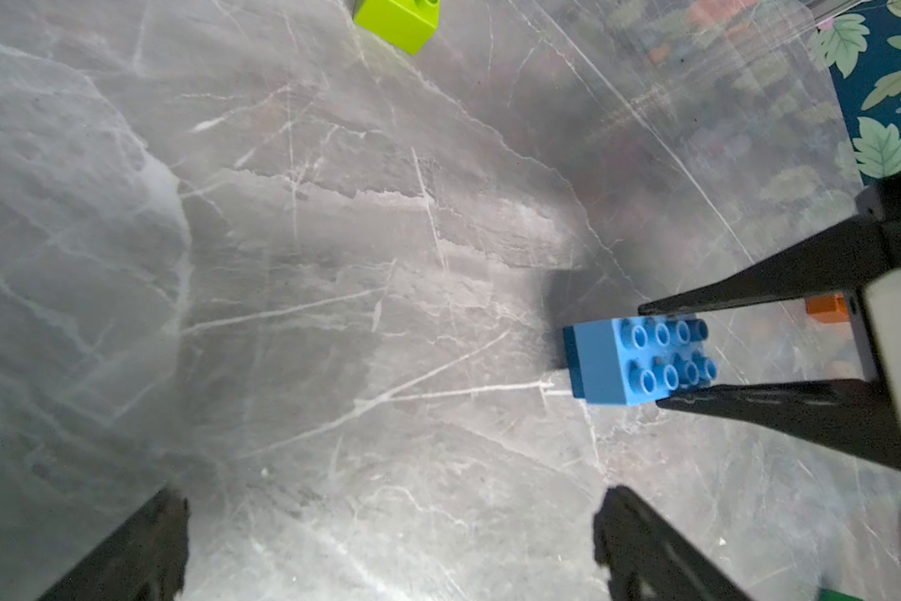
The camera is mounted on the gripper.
Query: Let me know the depth of the light-blue studded plastic brick. In mm, please.
Result: 188 millimeters
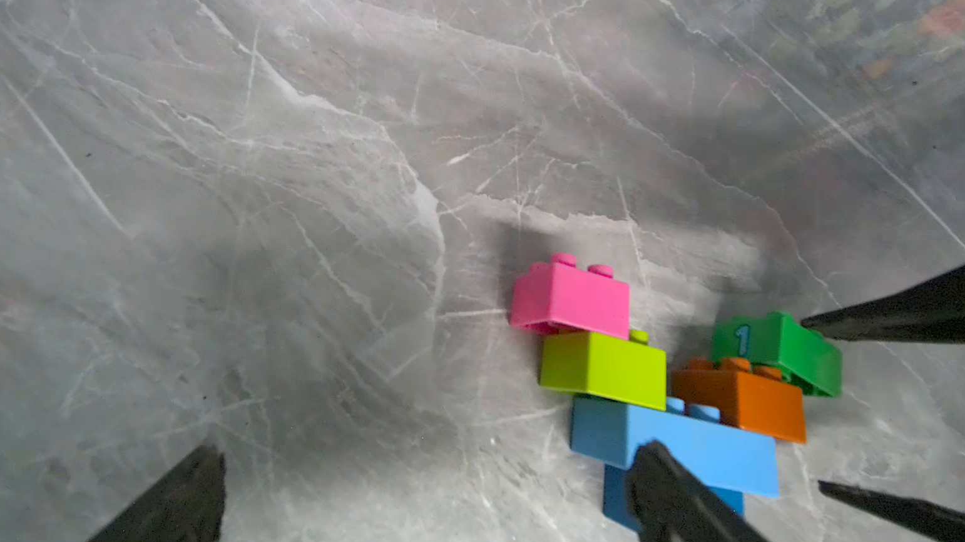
Query: Let me know the depth of the orange brick at pixel (758, 403). In mm, please.
Result: 155 millimeters
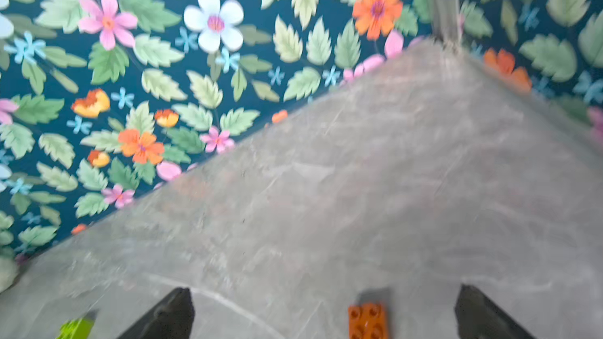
Query: Let me know the depth of the orange brick. In mm, please.
Result: 237 millimeters
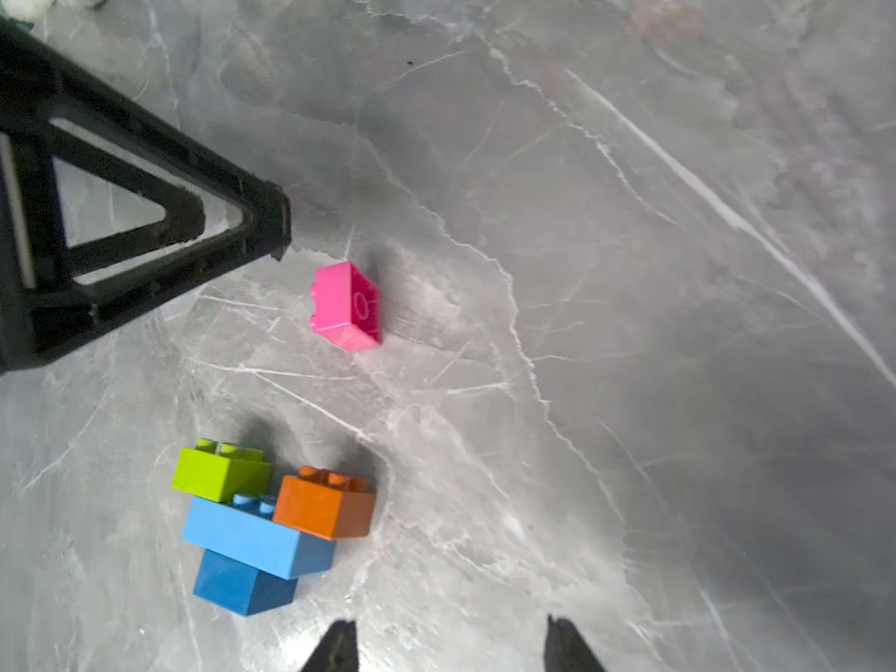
Query: Let me know the depth of the pink brick at pixel (346, 295). In mm, please.
Result: 214 millimeters
